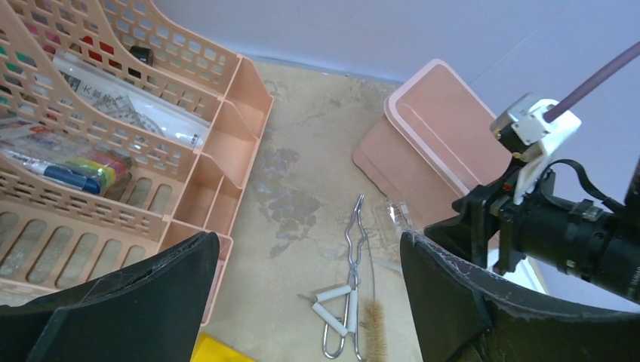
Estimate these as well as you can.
**what is distance of the surface at x=226, y=155 to the camera
[inches]**
Approx. 16.8 in

**please estimate depth for the surface at x=84, y=235
[inches]**
Approx. 13.3 in

**What's the front-to-back distance from the surface at x=483, y=308 to the surface at x=172, y=286, relative to the camera (inches)?**
Approx. 1.2 in

**Find the real distance, not the image one, between the surface at x=399, y=49 and the surface at x=84, y=235. [inches]**
Approx. 23.9 in

**Estimate depth: the surface at x=93, y=38. [inches]**
Approx. 13.3 in

